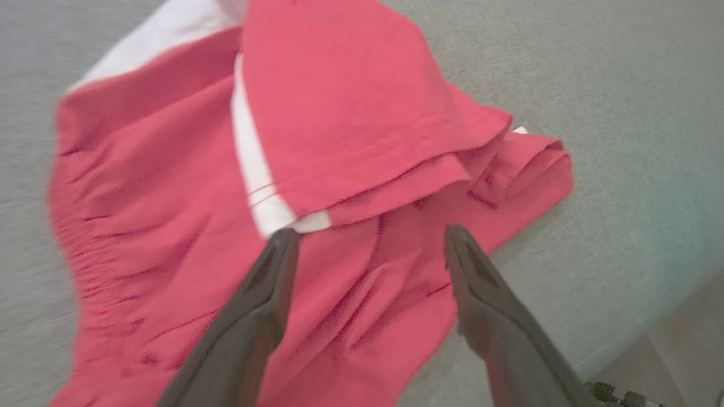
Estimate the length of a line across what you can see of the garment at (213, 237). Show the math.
True span ≈ 19.1 cm
Edge pixels: (58, 108), (400, 391)
Span in the image = √((400 − 58)² + (391 − 108)²) = 444 px
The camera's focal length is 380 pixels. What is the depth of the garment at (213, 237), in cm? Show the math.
Depth = focal length × true span ÷ span in the image = 380 × 19.1 ÷ 444 = 16.3 cm
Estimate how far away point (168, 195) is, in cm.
16.5
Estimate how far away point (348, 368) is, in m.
0.160
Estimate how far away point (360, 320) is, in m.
0.164
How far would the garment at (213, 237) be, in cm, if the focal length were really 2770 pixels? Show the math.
Depth = focal length × true span ÷ span in the image = 2770 × 19.1 ÷ 444 = 119.2 cm
